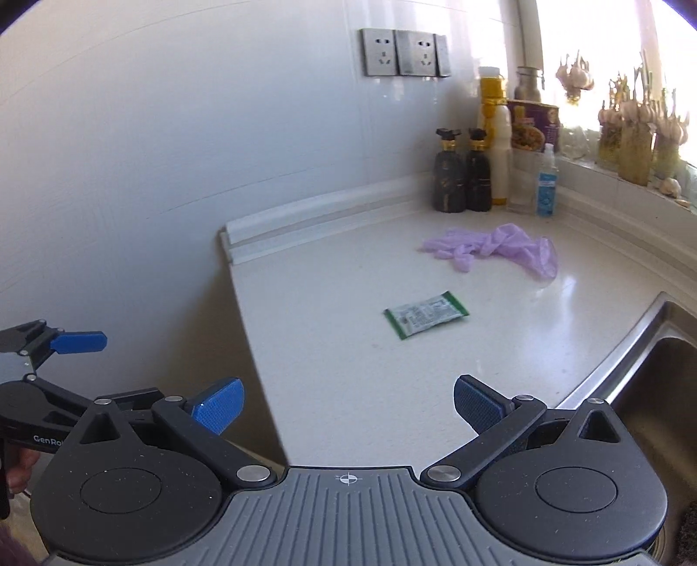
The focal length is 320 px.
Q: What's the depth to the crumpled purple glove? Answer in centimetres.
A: 40.8 cm
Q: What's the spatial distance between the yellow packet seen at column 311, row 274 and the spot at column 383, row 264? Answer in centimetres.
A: yellow packet not visible
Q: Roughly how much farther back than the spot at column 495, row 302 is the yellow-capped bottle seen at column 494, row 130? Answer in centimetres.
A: 15.9 cm
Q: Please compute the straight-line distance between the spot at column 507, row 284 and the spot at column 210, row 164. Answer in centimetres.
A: 43.1 cm
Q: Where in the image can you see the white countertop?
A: column 348, row 348
